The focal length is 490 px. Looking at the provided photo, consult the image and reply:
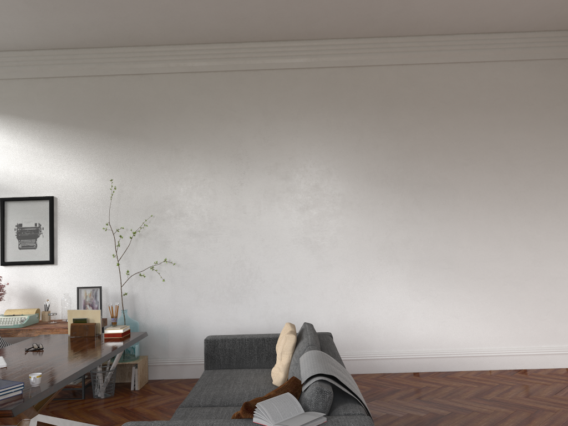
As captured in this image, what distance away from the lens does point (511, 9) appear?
5.33 meters

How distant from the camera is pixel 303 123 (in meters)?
5.91

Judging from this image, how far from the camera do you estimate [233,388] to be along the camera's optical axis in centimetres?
391

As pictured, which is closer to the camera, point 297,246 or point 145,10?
point 145,10

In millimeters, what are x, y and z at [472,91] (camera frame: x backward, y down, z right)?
(-5903, -1590, 2267)

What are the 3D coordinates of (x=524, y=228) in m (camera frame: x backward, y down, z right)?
(-5.81, 0.05, 2.84)

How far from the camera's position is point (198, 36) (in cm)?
577

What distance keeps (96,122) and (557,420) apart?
18.6 ft

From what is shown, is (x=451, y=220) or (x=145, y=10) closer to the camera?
(x=145, y=10)

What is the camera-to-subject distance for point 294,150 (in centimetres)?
590

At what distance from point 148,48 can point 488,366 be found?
5534 mm

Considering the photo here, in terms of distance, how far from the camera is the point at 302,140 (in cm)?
590

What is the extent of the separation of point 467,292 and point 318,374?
363cm

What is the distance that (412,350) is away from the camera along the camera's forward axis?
576cm

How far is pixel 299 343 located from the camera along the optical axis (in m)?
3.97

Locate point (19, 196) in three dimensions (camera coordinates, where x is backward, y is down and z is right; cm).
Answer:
(-592, -33, -318)

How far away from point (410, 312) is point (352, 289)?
728 mm

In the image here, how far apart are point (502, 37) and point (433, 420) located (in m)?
4.48

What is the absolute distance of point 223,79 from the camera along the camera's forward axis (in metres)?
5.96

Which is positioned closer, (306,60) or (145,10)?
(145,10)

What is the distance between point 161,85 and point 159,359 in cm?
329
